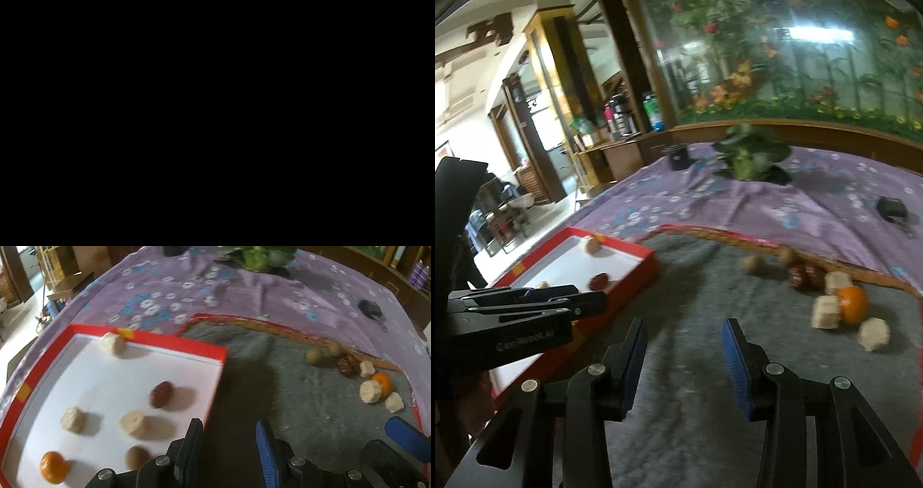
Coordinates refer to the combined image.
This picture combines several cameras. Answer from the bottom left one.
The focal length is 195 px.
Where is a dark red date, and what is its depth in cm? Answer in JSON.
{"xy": [161, 391], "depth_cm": 17.9}
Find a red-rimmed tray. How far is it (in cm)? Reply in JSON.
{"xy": [174, 340], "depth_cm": 21.0}
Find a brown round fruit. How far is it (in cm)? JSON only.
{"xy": [138, 457], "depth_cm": 13.9}
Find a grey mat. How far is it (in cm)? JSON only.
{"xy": [294, 400], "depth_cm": 20.8}
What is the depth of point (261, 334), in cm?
25.2
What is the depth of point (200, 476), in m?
0.153
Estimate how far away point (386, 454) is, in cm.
8.2
